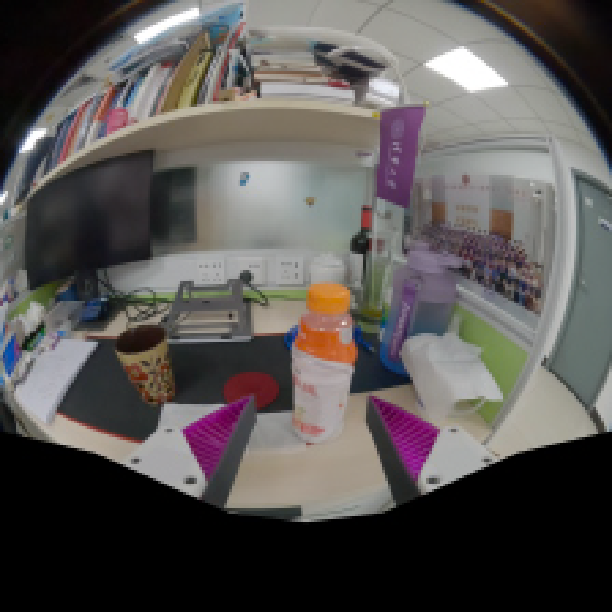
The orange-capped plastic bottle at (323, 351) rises 19.4 centimetres from the table.
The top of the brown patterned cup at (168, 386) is 10.6 centimetres above the table.
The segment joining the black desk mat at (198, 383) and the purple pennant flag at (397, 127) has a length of 56.6 centimetres.
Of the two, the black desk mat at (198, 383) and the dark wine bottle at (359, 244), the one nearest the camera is the black desk mat.
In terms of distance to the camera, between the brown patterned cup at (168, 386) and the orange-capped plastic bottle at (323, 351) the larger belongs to the brown patterned cup.
